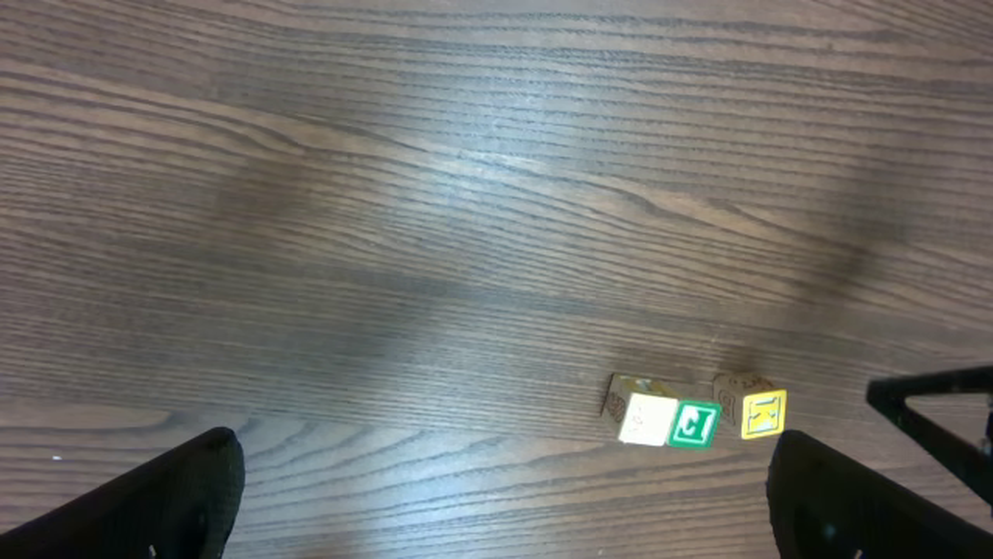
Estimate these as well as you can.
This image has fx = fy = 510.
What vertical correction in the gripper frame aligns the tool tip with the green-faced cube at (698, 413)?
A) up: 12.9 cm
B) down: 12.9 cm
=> B
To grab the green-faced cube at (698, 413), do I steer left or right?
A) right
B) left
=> A
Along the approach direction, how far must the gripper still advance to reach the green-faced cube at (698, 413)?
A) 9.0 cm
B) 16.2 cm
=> B
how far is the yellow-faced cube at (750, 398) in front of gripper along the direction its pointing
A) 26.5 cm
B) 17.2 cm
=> B
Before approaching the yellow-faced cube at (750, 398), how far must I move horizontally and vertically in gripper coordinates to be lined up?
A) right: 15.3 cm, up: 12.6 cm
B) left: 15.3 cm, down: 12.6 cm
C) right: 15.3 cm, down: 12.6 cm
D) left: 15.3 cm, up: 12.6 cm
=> C
